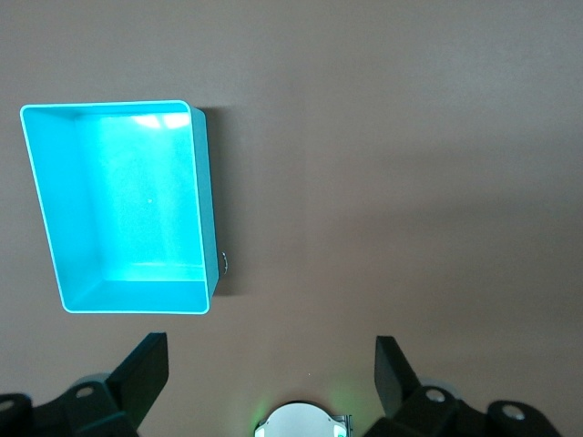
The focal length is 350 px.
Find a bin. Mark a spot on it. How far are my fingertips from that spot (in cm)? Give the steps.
Where the fingertips would meet: at (272, 355), depth ~ 16.4 cm
Bin: at (109, 106), depth ~ 48.4 cm
Forward = object depth - fingertip depth = 48.4 - 16.4 = 32.0 cm
Right of the fingertips ~ -24.5 cm
Down from the fingertips ~ -22.2 cm
Distance = sqrt(forward**2 + right**2 + down**2) = sqrt(32.0**2 + (-24.5)**2 + (-22.2)**2) = 46.0 cm
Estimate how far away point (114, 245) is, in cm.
63.9
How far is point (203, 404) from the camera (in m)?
0.725
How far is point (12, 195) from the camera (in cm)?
62.3
